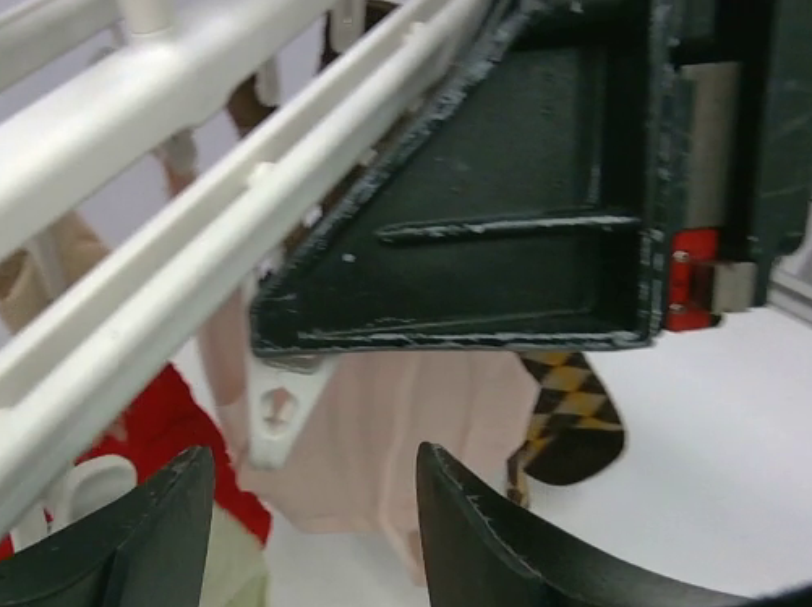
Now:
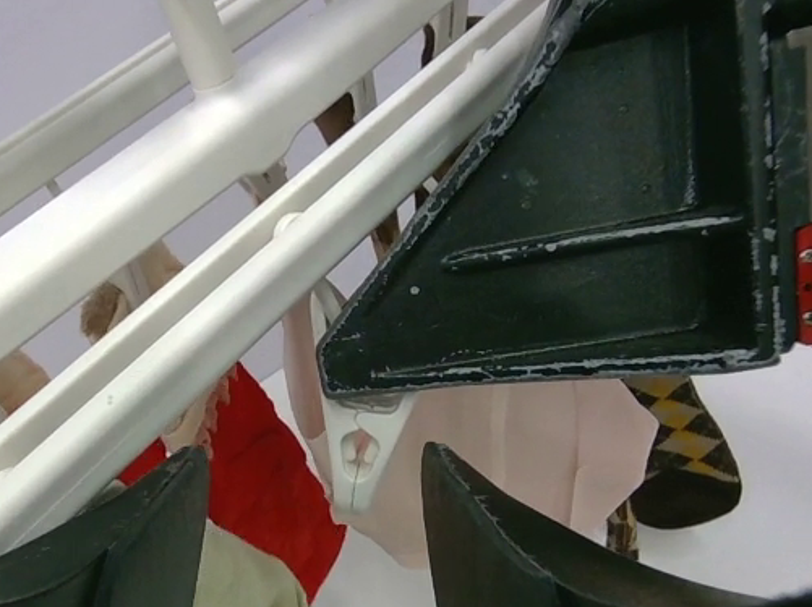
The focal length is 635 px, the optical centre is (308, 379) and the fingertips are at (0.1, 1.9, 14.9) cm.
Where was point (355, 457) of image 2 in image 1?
[271, 415]
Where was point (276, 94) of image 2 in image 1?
[214, 48]
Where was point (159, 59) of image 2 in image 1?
out of view
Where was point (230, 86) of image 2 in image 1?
[169, 34]
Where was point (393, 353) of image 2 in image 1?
[322, 316]
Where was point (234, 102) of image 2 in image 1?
[173, 50]
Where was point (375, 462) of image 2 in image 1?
[292, 420]
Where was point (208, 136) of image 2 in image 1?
[153, 81]
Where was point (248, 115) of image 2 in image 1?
[190, 66]
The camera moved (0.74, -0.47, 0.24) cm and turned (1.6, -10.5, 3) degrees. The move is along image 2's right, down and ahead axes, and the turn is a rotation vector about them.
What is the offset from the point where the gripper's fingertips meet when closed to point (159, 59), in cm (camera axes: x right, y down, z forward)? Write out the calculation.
In image 1: out of view, so can't triangulate
Estimated depth ≈ 21.7 cm
Right of the camera ≈ -5.1 cm
Down from the camera ≈ -11.1 cm
From the fingertips = (right, down, depth) - fingertips = (-5.1, -11.1, 21.7) - (0.1, 1.9, 14.9) = (-5.2, -13.0, 6.8) cm
Between the fingers? no
